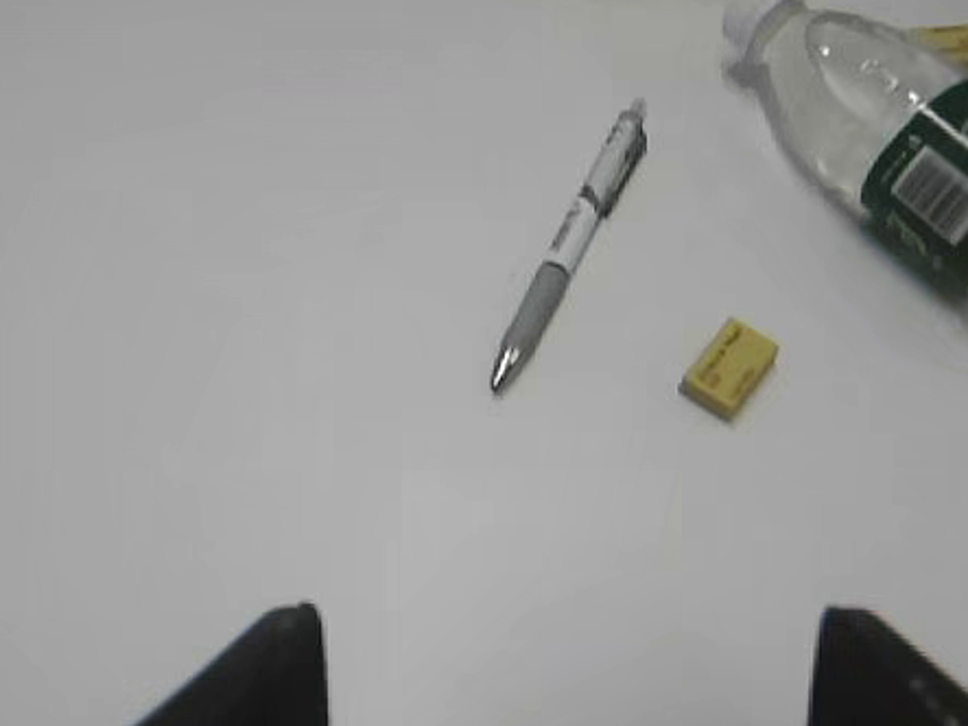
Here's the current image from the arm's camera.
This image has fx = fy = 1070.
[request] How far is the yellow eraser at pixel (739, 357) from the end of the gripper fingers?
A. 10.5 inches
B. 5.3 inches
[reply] A
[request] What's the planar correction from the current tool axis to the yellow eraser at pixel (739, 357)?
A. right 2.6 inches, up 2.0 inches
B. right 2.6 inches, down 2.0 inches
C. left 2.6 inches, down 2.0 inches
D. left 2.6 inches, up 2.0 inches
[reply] B
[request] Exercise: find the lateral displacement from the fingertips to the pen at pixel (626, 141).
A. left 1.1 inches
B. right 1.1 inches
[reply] B
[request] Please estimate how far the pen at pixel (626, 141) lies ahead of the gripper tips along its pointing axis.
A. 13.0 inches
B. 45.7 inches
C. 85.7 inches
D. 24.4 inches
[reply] A
